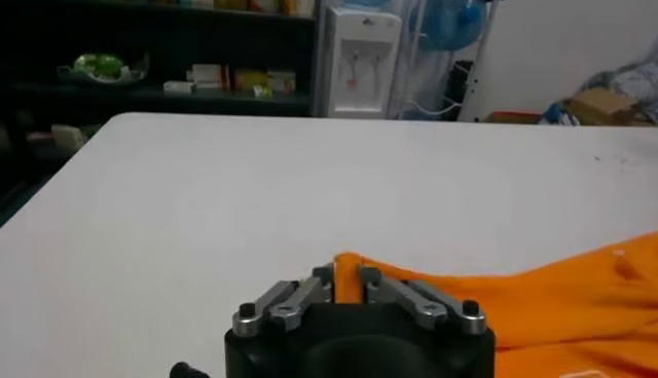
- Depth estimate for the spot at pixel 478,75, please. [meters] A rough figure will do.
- Approx. 2.0 metres.
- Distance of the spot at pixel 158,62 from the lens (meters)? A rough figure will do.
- Approx. 1.7 metres.
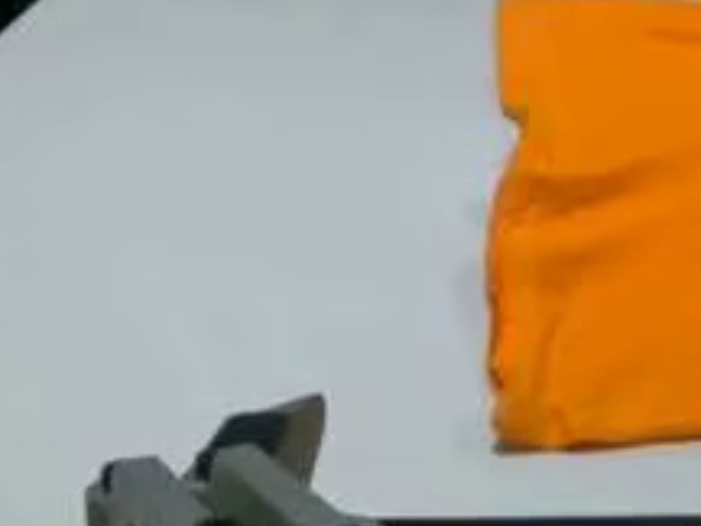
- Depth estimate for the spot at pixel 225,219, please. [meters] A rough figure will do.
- Approx. 0.5 metres.
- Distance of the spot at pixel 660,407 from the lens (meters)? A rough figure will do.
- Approx. 0.3 metres.
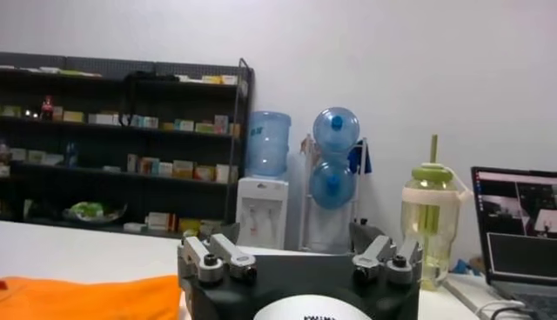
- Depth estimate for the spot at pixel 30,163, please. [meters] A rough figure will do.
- Approx. 1.9 metres.
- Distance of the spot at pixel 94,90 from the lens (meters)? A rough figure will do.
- Approx. 2.1 metres.
